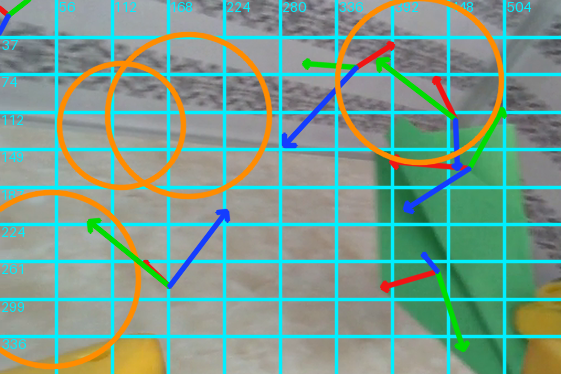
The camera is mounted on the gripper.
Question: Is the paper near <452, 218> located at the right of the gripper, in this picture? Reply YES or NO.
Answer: YES

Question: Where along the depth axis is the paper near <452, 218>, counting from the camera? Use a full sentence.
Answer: Measured from the camera, the paper near <452, 218> is 10.4 inches away.

